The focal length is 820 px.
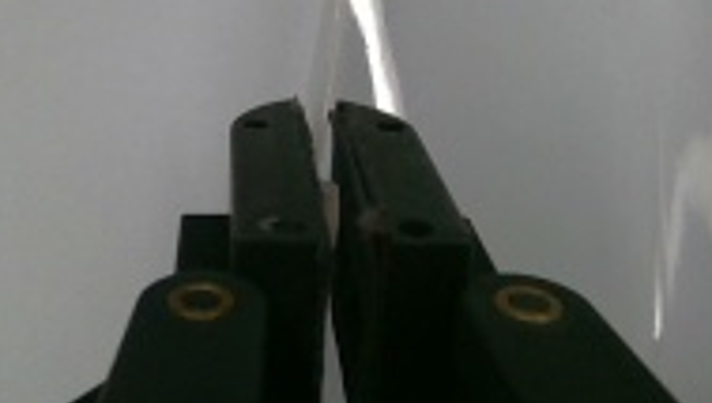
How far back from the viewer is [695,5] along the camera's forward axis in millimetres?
121

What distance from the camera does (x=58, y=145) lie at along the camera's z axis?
12.8 centimetres

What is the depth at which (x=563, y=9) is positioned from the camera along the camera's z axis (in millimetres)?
119

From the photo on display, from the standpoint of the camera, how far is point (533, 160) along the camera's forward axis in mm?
110

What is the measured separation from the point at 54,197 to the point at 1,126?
0.016 metres

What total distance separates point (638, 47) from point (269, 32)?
0.190 feet

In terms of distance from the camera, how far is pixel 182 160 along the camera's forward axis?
0.428 feet

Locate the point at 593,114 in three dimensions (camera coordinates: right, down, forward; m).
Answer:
(0.031, -0.012, 0.115)

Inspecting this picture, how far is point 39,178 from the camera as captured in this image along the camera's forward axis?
12.6 cm

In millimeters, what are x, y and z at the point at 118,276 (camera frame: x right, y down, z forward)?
(-36, 12, 124)

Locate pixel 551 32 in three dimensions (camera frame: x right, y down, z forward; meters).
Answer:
(0.027, -0.024, 0.117)

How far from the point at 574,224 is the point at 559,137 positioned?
0.038 ft

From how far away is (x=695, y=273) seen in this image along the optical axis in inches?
4.28

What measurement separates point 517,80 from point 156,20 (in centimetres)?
6.3

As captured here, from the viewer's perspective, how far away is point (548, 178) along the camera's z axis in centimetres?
11.0

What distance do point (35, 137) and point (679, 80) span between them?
9.6 centimetres

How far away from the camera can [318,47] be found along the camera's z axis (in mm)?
119
